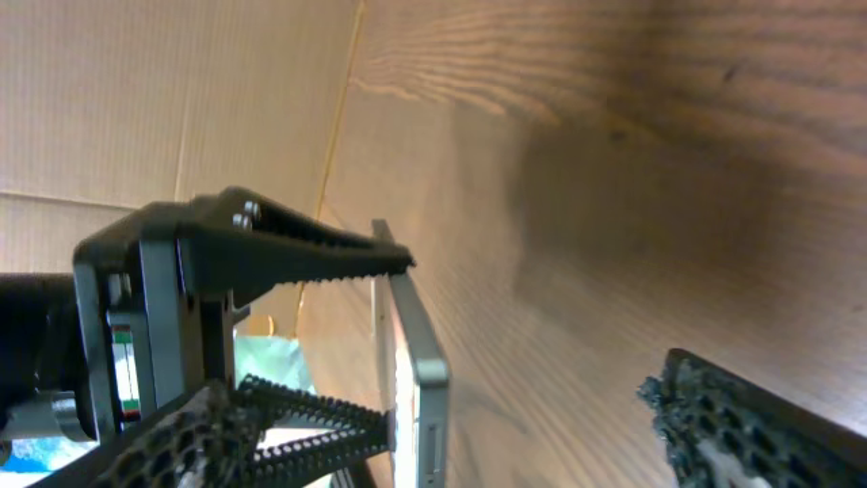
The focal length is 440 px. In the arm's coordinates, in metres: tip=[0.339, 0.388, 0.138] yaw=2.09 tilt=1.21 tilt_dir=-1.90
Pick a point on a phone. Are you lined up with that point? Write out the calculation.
Phone: pixel (413, 365)
Spot straight below the gripper: (765, 404)
Offset right in the picture ~ -0.014 m
Offset up in the picture ~ 0.009 m
Picture right, in the arm's axes = (cos(yaw), sin(yaw)) = (cos(2.09), sin(2.09)) = (-0.496, 0.868)
Picture up, in the arm's axes = (-sin(yaw), cos(yaw)) = (-0.868, -0.496)
Move = offset right * picture right + offset up * picture up = -0.014 * (-0.496, 0.868) + 0.009 * (-0.868, -0.496) = (-0.001, -0.017) m
New position = tip + move = (0.339, 0.388) + (-0.001, -0.017) = (0.338, 0.371) m
Length of the move = sqrt((-0.001)**2 + (-0.017)**2) = 0.017 m
Lined up (within 0.02 m)? 0.017 < 0.02, so yes
